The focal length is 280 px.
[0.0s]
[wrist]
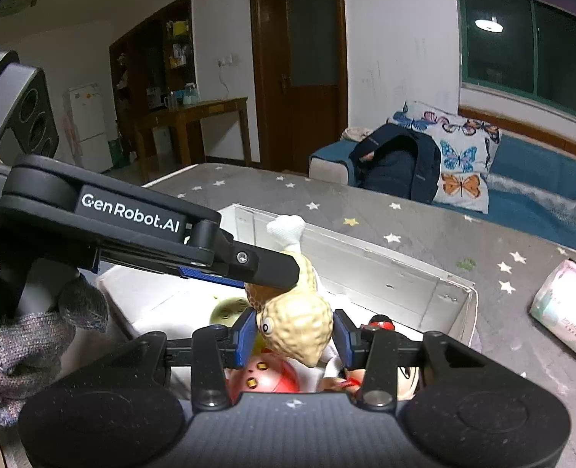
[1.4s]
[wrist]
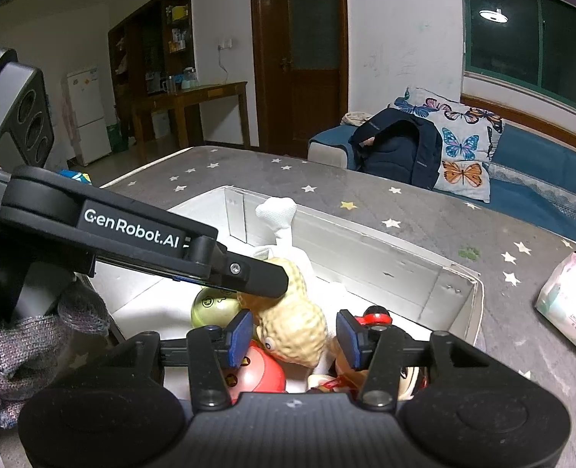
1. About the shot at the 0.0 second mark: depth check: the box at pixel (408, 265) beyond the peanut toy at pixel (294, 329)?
yep
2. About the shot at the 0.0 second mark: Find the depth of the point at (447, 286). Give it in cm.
Seen from the camera, the point at (447, 286) lies at a depth of 20.0 cm.
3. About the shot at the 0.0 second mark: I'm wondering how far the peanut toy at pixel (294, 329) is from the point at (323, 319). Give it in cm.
Between the point at (323, 319) and the peanut toy at pixel (294, 329), the distance is 1.5 cm.
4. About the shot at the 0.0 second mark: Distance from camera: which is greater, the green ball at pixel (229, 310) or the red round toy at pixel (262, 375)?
Of the green ball at pixel (229, 310) and the red round toy at pixel (262, 375), the one sitting further away is the green ball.
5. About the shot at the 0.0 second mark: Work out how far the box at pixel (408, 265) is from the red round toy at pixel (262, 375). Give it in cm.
A straight line from the box at pixel (408, 265) to the red round toy at pixel (262, 375) would be 14.6 cm long.
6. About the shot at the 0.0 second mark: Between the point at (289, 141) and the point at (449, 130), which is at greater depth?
Of the point at (289, 141) and the point at (449, 130), the more distant from the viewpoint is the point at (289, 141).
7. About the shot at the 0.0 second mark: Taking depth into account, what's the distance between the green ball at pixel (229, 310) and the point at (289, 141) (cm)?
A string stretched from the green ball at pixel (229, 310) to the point at (289, 141) would measure 249.0 cm.
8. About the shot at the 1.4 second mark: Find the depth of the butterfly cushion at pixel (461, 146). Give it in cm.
By my estimate, the butterfly cushion at pixel (461, 146) is 118.6 cm from the camera.
